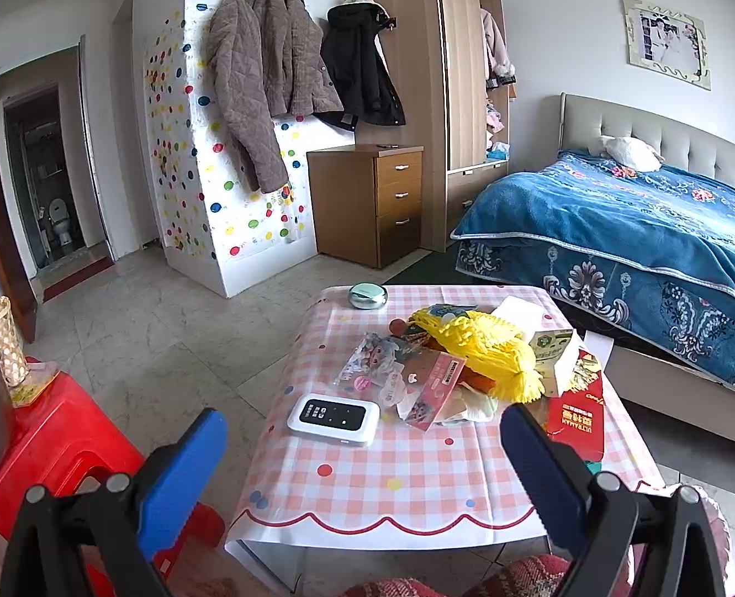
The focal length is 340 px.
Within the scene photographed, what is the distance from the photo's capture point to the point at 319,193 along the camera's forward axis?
1733 mm

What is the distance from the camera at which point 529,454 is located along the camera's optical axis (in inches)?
3.31

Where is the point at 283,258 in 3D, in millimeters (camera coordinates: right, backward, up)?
(-441, -1742, 214)

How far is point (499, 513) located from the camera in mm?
252

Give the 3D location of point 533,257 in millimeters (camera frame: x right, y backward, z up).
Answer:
(382, -715, 98)

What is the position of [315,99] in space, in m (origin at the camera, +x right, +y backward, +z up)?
(-0.243, -1.406, 0.950)

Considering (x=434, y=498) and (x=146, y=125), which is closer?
(x=434, y=498)

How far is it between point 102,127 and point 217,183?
1.842 m

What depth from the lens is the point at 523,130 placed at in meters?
2.270

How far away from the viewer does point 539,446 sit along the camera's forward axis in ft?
0.260

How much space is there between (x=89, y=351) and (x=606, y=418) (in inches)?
73.70

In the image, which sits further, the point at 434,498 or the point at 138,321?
the point at 138,321

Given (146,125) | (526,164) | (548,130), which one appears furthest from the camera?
(526,164)

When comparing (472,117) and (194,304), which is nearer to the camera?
(194,304)

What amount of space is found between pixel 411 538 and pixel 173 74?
5.694 ft

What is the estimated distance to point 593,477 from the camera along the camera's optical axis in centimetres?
6.2

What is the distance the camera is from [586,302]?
665 mm

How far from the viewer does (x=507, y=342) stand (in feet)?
1.192

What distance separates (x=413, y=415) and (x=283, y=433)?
14.7cm

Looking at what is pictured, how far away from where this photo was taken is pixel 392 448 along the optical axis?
33.1cm

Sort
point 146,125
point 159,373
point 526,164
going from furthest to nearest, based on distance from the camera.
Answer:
point 526,164, point 146,125, point 159,373

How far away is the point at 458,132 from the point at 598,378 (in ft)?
5.412

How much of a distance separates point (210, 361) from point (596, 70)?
305.9cm
